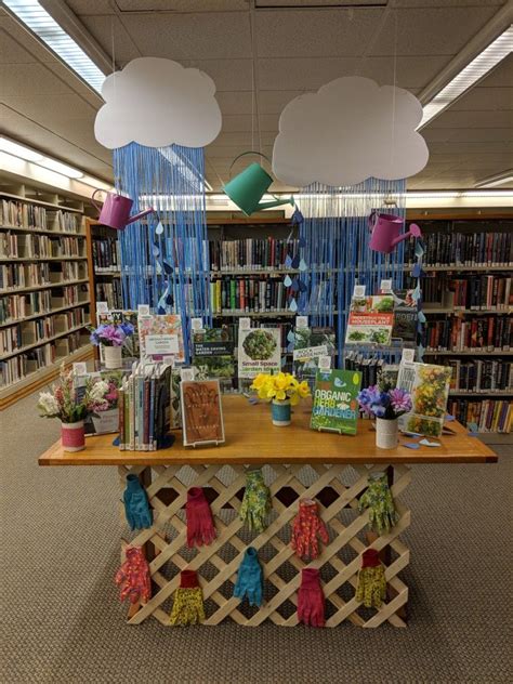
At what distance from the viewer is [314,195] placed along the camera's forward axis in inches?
99.8

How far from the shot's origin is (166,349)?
226 centimetres

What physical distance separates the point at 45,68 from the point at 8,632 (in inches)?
119

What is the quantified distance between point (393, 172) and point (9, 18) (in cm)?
198

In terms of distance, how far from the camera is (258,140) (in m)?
5.18

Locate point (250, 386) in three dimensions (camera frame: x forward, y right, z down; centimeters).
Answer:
(230, -3, 20)

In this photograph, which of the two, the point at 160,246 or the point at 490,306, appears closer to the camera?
the point at 160,246

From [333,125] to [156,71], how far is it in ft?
2.76

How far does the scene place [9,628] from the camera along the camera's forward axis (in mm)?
2016

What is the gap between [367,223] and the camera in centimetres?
261

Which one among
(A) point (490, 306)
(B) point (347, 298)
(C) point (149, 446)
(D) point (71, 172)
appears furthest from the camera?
(D) point (71, 172)

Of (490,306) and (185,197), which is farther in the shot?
(490,306)

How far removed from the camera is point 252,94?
359 cm

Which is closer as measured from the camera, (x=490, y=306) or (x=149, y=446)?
(x=149, y=446)

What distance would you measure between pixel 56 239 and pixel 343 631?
623 centimetres

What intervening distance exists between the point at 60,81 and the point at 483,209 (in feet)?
12.1

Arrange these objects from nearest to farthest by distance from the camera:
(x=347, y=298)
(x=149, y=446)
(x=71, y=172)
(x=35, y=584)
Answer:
1. (x=149, y=446)
2. (x=35, y=584)
3. (x=347, y=298)
4. (x=71, y=172)

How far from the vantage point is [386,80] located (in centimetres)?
337

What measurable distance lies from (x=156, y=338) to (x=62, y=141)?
3712mm

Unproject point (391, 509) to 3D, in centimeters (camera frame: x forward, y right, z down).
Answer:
(188, 50, 62)

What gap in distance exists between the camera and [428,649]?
1882 mm

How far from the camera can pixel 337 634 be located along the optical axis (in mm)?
1961

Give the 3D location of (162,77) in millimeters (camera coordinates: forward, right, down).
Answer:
(2266, -419, -1186)
